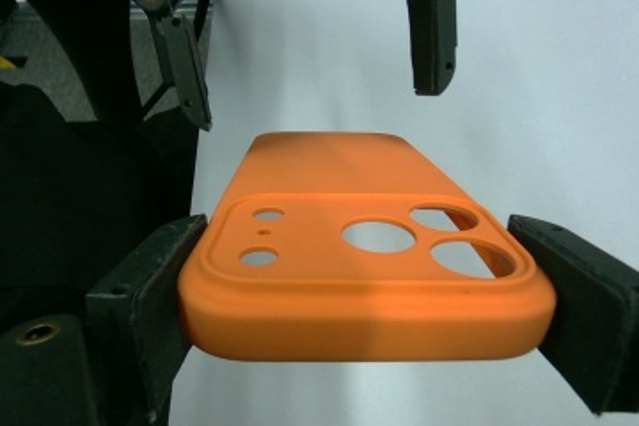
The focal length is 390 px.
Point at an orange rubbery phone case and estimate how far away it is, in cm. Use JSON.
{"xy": [295, 297], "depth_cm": 6.5}
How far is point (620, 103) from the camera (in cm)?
31.9
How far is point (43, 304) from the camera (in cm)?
22.4
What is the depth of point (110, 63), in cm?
46.7
